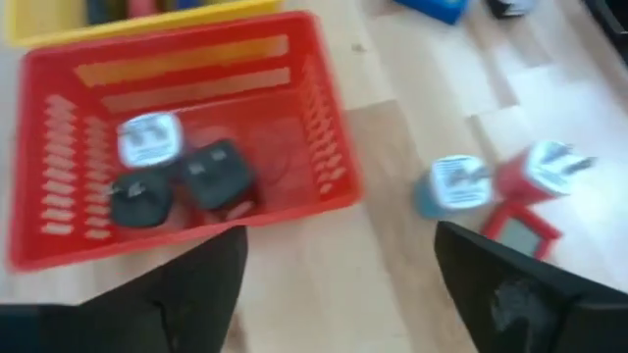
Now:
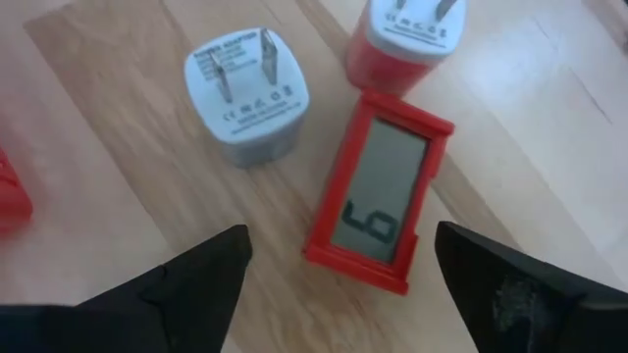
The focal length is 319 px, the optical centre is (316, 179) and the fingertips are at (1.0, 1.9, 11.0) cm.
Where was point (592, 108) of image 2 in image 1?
out of view
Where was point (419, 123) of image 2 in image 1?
[540, 226]
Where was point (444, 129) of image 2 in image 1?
[555, 235]
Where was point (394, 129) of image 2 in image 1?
[522, 226]
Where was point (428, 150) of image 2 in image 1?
[541, 244]
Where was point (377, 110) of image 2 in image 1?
[513, 212]
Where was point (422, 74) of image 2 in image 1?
[549, 199]
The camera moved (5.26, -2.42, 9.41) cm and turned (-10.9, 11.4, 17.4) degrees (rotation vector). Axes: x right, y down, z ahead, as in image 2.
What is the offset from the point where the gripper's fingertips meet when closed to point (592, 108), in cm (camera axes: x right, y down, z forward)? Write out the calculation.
Match in image 1: out of view, so can't triangulate
Depth by eye ~ 14.2 cm
Right of the camera ~ 12.5 cm
Down from the camera ~ -3.2 cm
Offset = (right, down, depth) - fingertips = (12.5, -3.2, 14.2) - (1.0, 1.9, 11.0) = (11.5, -5.1, 3.2) cm
If I closed now, would that point be between the fingertips? no
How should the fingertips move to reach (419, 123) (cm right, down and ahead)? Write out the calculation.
Match in image 1: (540, 226)
Lens distortion: small, but the parallax is too slight for a reliable depth
Depth by eye ~ 10.8 cm
Right of the camera = (x - centre x) * depth / focal length = (419 - 316) * 10.8 / 319 = 3.5 cm
Down from the camera = (y - centre y) * depth / focal length = (123 - 179) * 10.8 / 319 = -1.9 cm
Offset = (right, down, depth) - fingertips = (3.5, -1.9, 10.8) - (1.0, 1.9, 11.0) = (2.5, -3.8, -0.2) cm
If I closed now, would that point be between the fingertips? no
